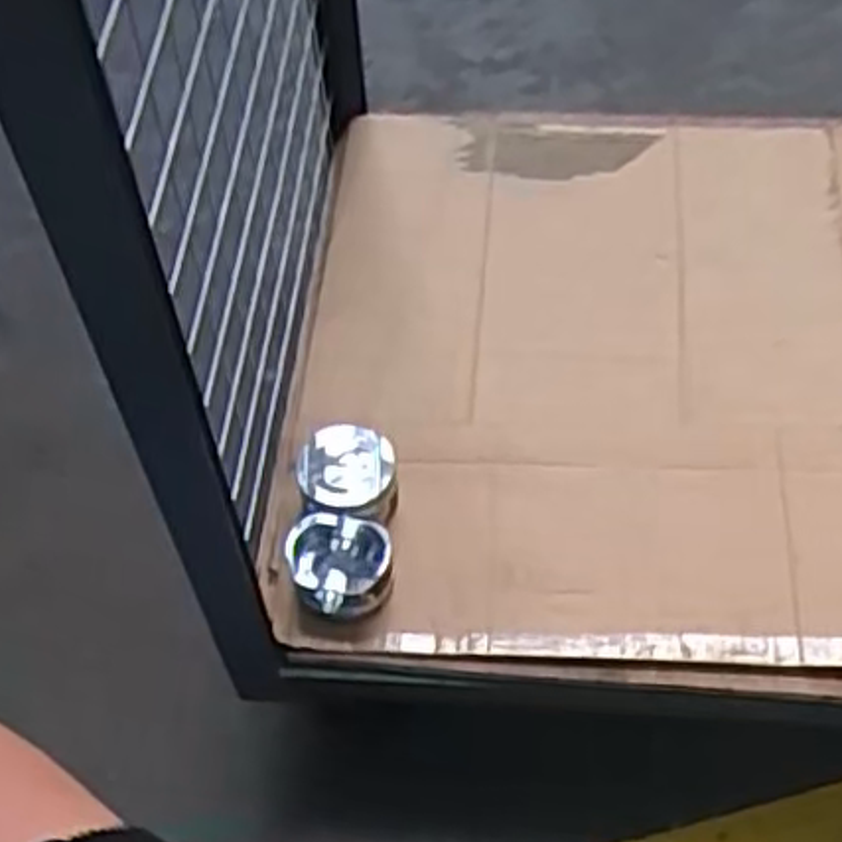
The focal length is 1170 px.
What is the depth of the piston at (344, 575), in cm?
100.7
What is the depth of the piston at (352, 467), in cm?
104.2
